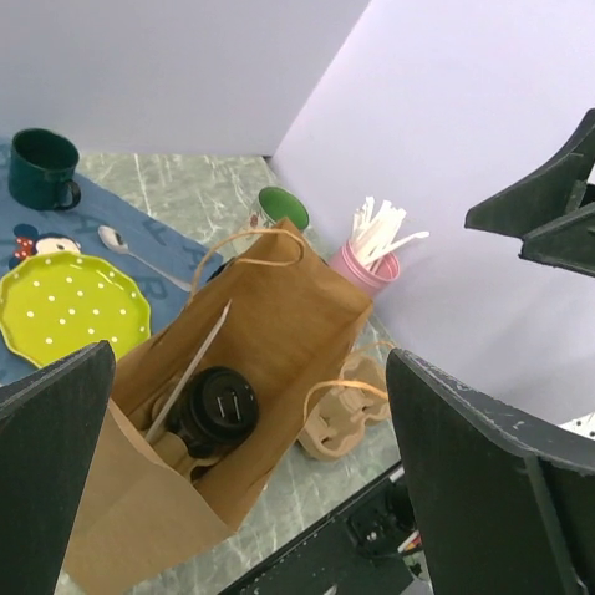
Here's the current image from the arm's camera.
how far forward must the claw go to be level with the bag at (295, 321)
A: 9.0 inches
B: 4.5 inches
A
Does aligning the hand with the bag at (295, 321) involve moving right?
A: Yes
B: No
A
